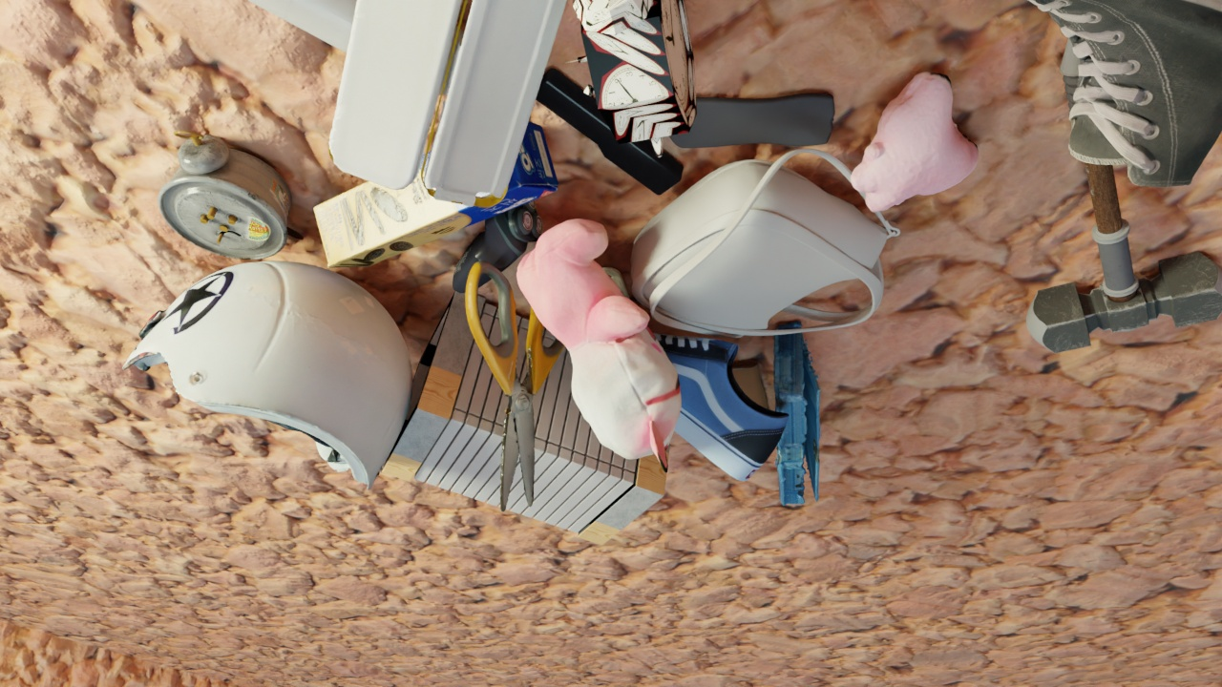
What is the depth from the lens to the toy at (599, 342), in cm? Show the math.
Edge pixels: (548, 229), (666, 467)
Real size across the line of sight ~ 22.1 cm
Size in pixels = sqrt((666 - 548)**2 + (467 - 229)**2) = 266 px
Focal length ~ 880 px
Distance from the camera = focal length * real size / size in pixels = 880 * 22.1 / 266 = 73.1 cm
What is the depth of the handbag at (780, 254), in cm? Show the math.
Edge pixels: (636, 236), (896, 236)
Real size across the line of sight ~ 21.7 cm
Size in pixels = 896 - 636 = 260 px
Distance from the camera = focal length * real size / size in pixels = 880 * 21.7 / 260 = 73.4 cm
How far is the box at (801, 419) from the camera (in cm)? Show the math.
Edge pixels: (795, 333), (801, 505)
Real size across the line of sight ~ 18.0 cm
Size in pixels = sqrt((801 - 795)**2 + (505 - 333)**2) = 172 px
Distance from the camera = focal length * real size / size in pixels = 880 * 18.0 / 172 = 92.1 cm
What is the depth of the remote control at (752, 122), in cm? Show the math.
Edge pixels: (671, 137), (832, 128)
Real size across the line of sight ~ 12.0 cm
Size in pixels = sqrt((832 - 671)**2 + (137 - 128)**2) = 161 px
Distance from the camera = focal length * real size / size in pixels = 880 * 12.0 / 161 = 65.6 cm
